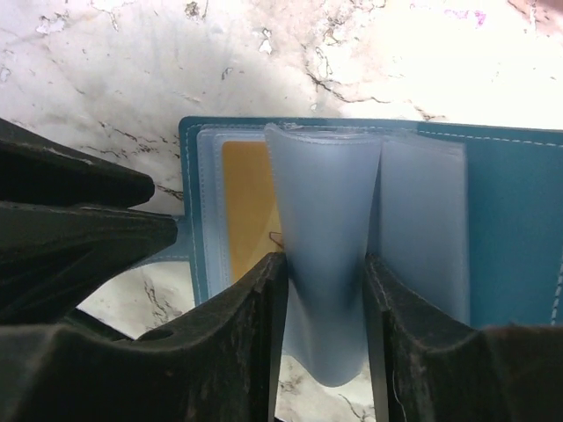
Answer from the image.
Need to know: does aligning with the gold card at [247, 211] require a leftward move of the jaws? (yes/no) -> Yes
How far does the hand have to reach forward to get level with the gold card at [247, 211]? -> 0.6 inches or so.
